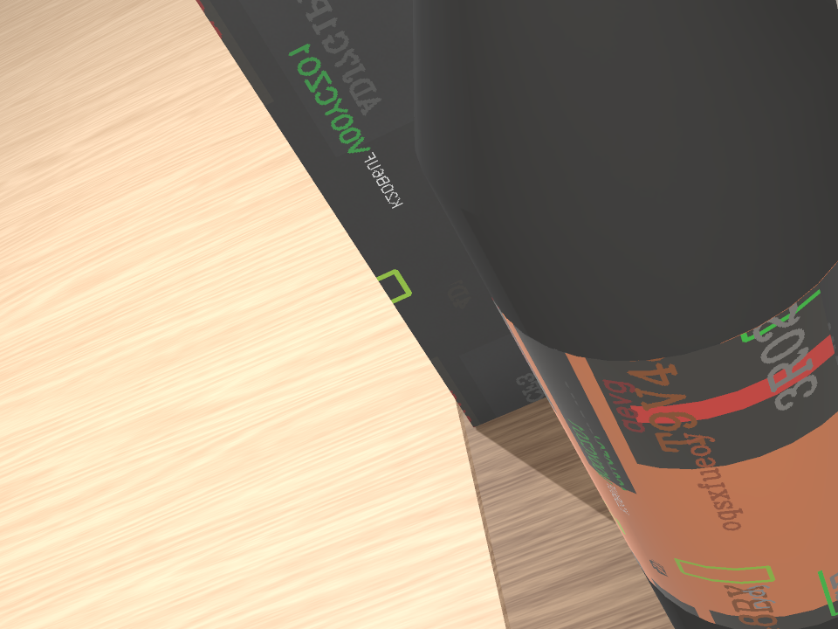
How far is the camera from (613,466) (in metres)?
0.228

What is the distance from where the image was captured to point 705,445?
0.678 ft

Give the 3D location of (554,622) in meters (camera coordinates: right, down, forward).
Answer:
(0.042, 0.095, 0.332)

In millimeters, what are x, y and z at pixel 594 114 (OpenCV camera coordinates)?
(26, -30, 158)

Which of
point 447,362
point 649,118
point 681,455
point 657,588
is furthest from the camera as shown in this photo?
point 447,362

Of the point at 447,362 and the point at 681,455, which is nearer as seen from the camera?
the point at 681,455

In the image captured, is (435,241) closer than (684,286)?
No

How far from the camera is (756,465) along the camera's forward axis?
0.211m

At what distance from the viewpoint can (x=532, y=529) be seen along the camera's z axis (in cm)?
35.7

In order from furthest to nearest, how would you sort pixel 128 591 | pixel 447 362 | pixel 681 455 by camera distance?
pixel 128 591 → pixel 447 362 → pixel 681 455

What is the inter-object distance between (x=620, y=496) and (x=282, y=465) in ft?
3.942

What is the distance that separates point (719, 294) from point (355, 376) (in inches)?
50.96

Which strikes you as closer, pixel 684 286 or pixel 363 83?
pixel 684 286

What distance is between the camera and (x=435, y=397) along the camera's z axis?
1.377 meters

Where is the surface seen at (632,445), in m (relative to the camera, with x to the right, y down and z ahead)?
(0.043, 0.026, 0.215)

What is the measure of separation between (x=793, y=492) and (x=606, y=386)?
51mm

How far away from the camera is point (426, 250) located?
1.100ft

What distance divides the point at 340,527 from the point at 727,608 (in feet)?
3.521

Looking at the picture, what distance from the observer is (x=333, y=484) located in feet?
4.432

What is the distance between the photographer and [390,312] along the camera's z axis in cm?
151.8

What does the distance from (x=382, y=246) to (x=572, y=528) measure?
112mm

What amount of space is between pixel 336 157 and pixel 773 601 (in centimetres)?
16.5

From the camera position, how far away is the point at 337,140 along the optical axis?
30.3cm
